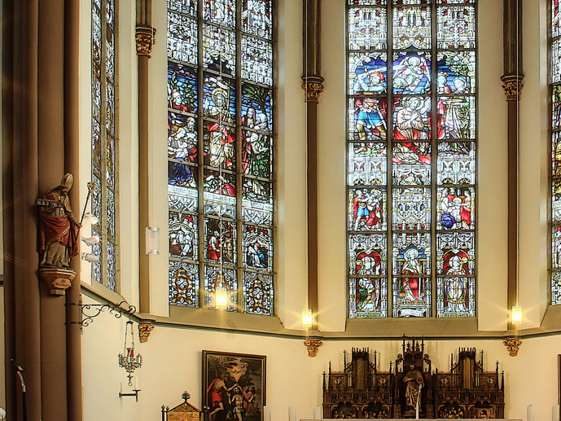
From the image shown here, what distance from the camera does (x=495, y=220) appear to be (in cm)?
2493

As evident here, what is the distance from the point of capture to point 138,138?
22.5m

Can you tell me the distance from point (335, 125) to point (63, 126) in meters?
8.59

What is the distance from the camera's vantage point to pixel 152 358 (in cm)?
2192

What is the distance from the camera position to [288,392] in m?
24.2

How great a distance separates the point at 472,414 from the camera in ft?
77.2

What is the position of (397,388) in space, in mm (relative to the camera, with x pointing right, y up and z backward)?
(1993, -3020, -23812)

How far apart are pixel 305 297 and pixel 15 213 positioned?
8590 mm

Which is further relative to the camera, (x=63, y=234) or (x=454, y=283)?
(x=454, y=283)

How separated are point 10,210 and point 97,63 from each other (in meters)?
3.83

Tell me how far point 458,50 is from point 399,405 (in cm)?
668

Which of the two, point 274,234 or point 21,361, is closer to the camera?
point 21,361

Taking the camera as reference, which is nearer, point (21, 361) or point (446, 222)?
point (21, 361)

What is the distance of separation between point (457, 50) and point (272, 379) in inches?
272

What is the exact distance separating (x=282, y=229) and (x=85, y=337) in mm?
6672

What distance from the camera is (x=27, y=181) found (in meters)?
17.3

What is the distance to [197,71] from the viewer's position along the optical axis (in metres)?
24.1

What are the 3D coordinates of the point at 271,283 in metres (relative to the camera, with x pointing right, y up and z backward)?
(-0.15, -1.29, -24.95)

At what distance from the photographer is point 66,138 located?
17.9m

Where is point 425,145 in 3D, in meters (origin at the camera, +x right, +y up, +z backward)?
(2.66, 1.19, -25.56)

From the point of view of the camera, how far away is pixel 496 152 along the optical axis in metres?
25.0
